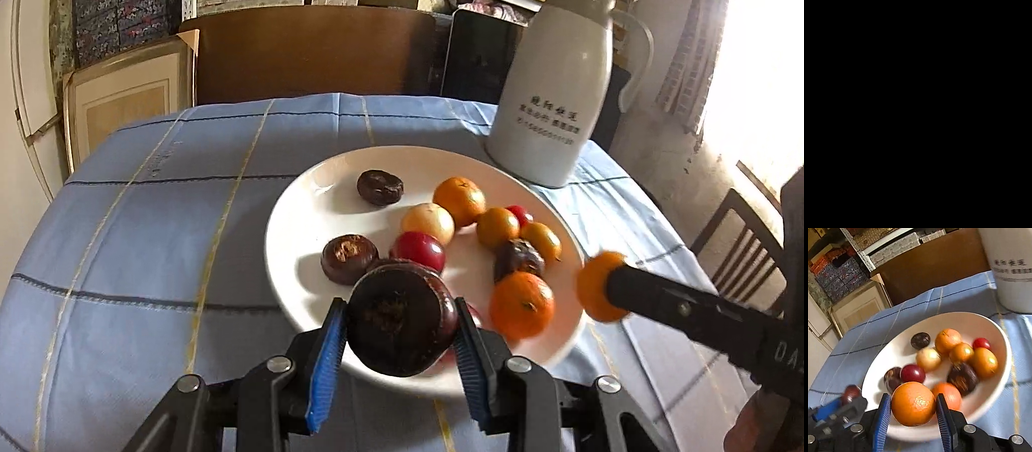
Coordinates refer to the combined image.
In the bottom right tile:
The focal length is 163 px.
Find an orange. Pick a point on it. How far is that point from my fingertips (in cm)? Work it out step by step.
Where the fingertips would meet: pixel (915, 401), depth: about 12.9 cm
Orange: pixel (914, 404), depth: about 11.3 cm
Forward = object depth - fingertip depth = 11.3 - 12.9 = -1.6 cm
Right of the fingertips: about -0.1 cm
Down from the fingertips: about -0.3 cm
Total distance = sqrt(forward^2 + right^2 + down^2) = sqrt((-1.6)^2 + (-0.1)^2 + (-0.3)^2) = 1.6 cm
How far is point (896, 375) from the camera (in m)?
0.28
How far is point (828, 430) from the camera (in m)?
0.12
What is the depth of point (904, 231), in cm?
83.6
